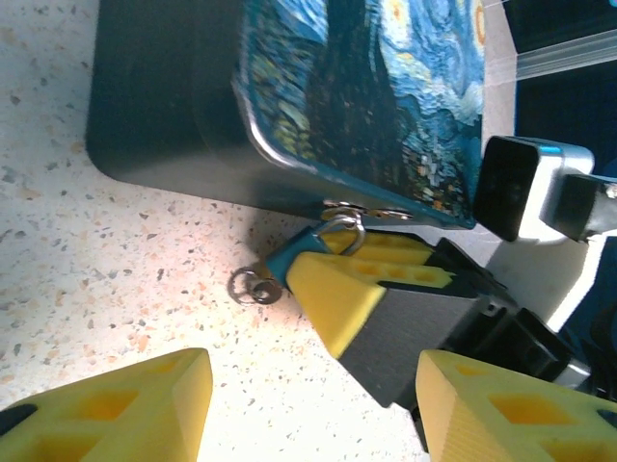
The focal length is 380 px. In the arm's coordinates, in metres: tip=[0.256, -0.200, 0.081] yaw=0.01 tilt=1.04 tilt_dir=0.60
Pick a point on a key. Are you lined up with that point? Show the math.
Key: pixel (253, 286)
Spot straight below the gripper: (154, 328)
Error right in the picture: about 0.048 m
Error up in the picture: about 0.012 m
Picture right, in the arm's axes = (cos(yaw), sin(yaw)) = (cos(0.01), sin(0.01)) = (1.000, 0.010)
Picture up, in the arm's axes = (-sin(yaw), cos(yaw)) = (-0.010, 1.000)
Move = error right * picture right + error up * picture up = 0.048 * (1.000, 0.010) + 0.012 * (-0.010, 1.000) = (0.048, 0.012) m
Goal = tip + move = (0.256, -0.200) + (0.048, 0.012) = (0.304, -0.188) m
Distance to move = sqrt(0.048^2 + 0.012^2) = 0.049 m
Lined up (within 0.02 m)? 0.049 >= 0.02, so no
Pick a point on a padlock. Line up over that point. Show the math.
Padlock: pixel (287, 254)
Spot straight below the gripper: (154, 328)
Error right in the picture: about 0.045 m
Error up in the picture: about 0.027 m
Picture right, in the arm's axes = (cos(yaw), sin(yaw)) = (cos(0.01), sin(0.01)) = (1.000, 0.010)
Picture up, in the arm's axes = (-sin(yaw), cos(yaw)) = (-0.010, 1.000)
Move = error right * picture right + error up * picture up = 0.045 * (1.000, 0.010) + 0.027 * (-0.010, 1.000) = (0.045, 0.027) m
Goal = tip + move = (0.256, -0.200) + (0.045, 0.027) = (0.301, -0.173) m
Distance to move = sqrt(0.045^2 + 0.027^2) = 0.052 m
Lined up before moving (within 0.02 m)? 0.052 >= 0.02, so no
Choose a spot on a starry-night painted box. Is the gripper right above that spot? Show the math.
Starry-night painted box: pixel (366, 87)
Spot straight below the gripper: (154, 328)
Error right in the picture: about 0.017 m
Error up in the picture: about 0.075 m
Picture right, in the arm's axes = (cos(yaw), sin(yaw)) = (cos(0.01), sin(0.01)) = (1.000, 0.010)
Picture up, in the arm's axes = (-sin(yaw), cos(yaw)) = (-0.010, 1.000)
Move = error right * picture right + error up * picture up = 0.017 * (1.000, 0.010) + 0.075 * (-0.010, 1.000) = (0.016, 0.075) m
Goal = tip + move = (0.256, -0.200) + (0.016, 0.075) = (0.272, -0.125) m
Distance to move = sqrt(0.016^2 + 0.075^2) = 0.077 m
Lined up (within 0.02 m)? 0.077 >= 0.02, so no
